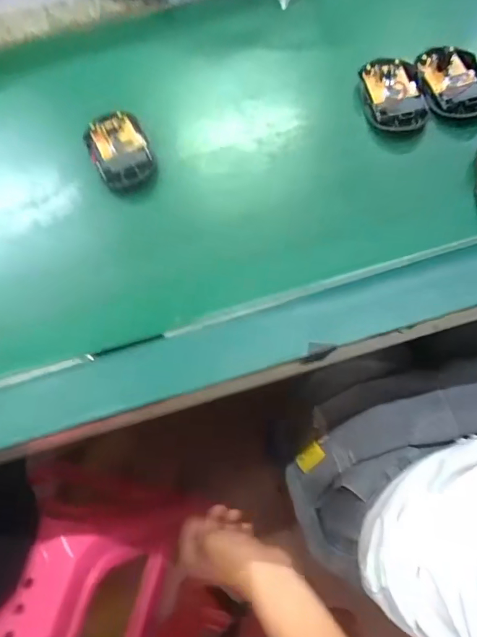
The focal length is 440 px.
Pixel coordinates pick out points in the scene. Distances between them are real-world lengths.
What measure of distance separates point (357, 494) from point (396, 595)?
100mm

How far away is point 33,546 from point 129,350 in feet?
1.223

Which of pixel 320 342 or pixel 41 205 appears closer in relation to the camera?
pixel 320 342

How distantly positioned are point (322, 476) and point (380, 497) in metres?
0.102

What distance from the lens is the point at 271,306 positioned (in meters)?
0.388

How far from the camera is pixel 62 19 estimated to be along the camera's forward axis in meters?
0.549

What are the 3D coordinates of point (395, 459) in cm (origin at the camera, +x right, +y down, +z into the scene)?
(17.0, 15.3, 46.4)

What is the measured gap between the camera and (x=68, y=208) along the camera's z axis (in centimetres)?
53.6

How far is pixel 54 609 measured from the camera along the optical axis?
1.890 ft

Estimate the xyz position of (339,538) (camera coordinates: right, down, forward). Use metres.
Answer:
(0.114, 0.246, 0.479)

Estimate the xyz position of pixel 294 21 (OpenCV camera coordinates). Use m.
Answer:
(0.067, -0.345, 0.526)

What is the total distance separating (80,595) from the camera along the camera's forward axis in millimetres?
618

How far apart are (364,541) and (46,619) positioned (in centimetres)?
42.6

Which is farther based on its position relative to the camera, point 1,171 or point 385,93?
point 1,171

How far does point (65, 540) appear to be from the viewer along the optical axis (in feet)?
1.975

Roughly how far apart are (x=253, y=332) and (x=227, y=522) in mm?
251

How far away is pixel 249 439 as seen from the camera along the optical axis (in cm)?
100.4

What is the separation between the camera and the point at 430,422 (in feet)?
1.562

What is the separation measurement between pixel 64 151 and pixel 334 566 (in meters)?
0.563

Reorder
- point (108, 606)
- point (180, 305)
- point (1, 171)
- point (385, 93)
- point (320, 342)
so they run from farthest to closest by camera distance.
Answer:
point (108, 606)
point (180, 305)
point (1, 171)
point (385, 93)
point (320, 342)

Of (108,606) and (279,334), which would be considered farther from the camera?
(108,606)

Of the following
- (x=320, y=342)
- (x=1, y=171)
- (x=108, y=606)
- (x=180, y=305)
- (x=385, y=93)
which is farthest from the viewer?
(x=108, y=606)

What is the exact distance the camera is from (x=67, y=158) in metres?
0.526
